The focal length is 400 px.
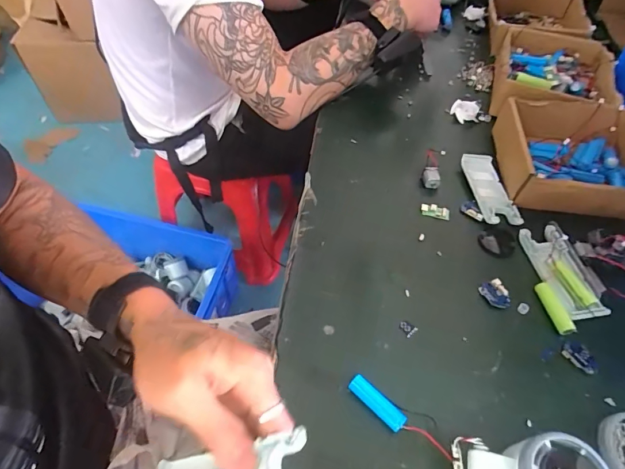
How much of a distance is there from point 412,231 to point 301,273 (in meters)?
0.14

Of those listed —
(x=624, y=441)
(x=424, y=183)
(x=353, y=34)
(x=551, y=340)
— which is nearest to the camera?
(x=624, y=441)

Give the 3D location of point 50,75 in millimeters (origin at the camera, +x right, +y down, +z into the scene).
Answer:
(-967, -589, 1479)

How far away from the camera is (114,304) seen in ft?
1.01

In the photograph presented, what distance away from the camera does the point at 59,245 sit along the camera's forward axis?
0.35 m

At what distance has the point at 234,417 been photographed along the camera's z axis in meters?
0.26

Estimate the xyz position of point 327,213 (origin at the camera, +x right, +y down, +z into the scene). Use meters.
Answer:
(0.017, -0.023, 0.453)

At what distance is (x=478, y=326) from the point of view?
381mm

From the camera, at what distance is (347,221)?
1.472 feet

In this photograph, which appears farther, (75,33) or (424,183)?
(75,33)

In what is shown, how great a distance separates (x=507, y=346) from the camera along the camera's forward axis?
37.2cm

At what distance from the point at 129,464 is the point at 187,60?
22.05 inches

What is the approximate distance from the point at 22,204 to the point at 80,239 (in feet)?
0.20

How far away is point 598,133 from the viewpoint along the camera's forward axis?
0.52m

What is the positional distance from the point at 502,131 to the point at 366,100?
19.5cm

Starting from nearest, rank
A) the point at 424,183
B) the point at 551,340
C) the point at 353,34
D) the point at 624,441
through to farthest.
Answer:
1. the point at 624,441
2. the point at 551,340
3. the point at 424,183
4. the point at 353,34

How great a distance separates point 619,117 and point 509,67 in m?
0.15

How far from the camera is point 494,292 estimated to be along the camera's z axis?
15.71 inches

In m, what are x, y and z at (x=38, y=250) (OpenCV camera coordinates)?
(-0.235, 0.013, 0.343)

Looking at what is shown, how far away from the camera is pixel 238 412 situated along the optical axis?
263mm

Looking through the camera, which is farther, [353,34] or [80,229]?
[353,34]

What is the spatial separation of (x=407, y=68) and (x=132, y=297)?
1.741 ft

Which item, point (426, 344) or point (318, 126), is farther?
point (318, 126)
